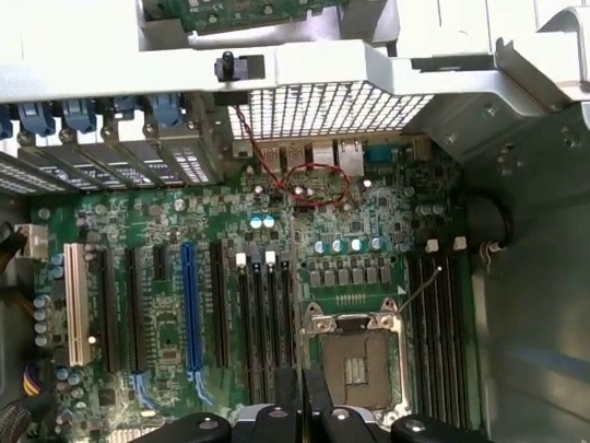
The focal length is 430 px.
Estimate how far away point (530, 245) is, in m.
0.25
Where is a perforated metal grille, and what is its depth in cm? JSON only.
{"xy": [323, 109], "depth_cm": 23.7}
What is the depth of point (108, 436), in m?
0.31
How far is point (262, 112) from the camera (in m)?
0.24
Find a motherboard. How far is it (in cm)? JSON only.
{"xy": [177, 295], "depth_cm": 31.8}
